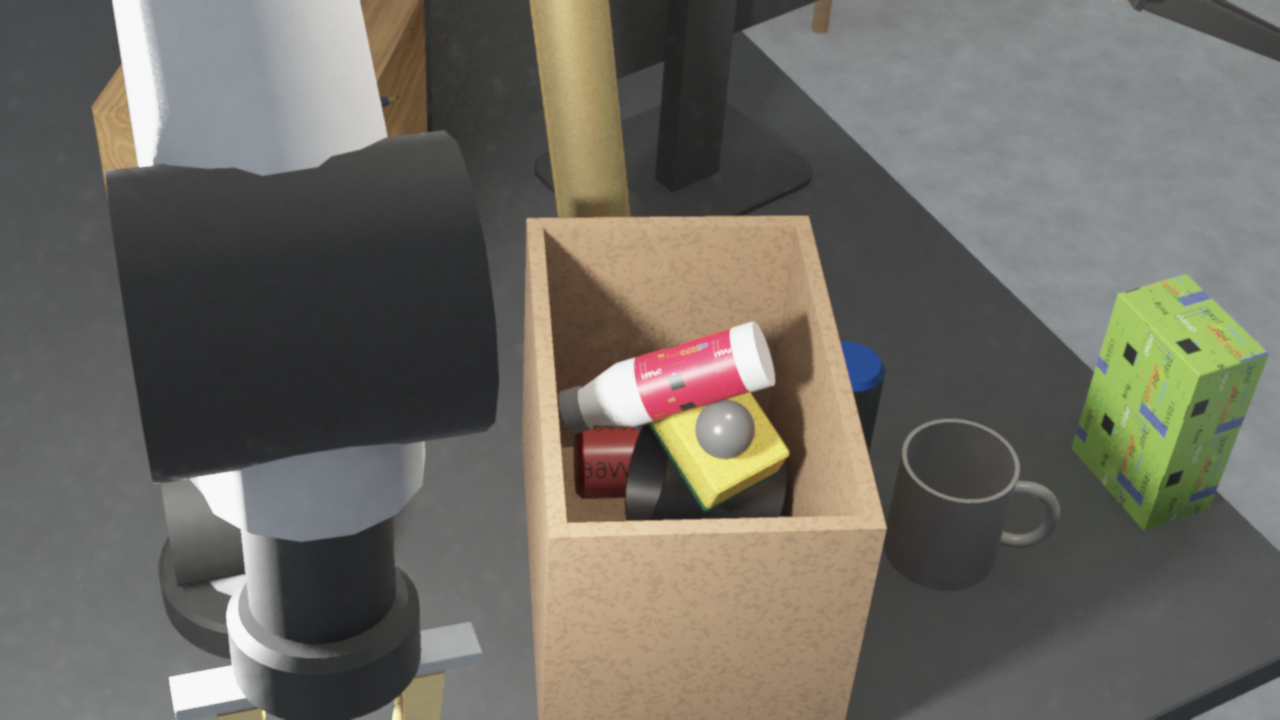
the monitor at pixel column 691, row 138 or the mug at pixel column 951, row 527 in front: mug
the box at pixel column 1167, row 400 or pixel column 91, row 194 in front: box at pixel column 1167, row 400
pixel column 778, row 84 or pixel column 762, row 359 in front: pixel column 762, row 359
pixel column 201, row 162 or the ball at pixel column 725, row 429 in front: pixel column 201, row 162
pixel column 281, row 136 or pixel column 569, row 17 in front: pixel column 281, row 136
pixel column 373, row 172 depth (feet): 2.0
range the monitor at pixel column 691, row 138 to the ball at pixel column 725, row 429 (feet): 1.6
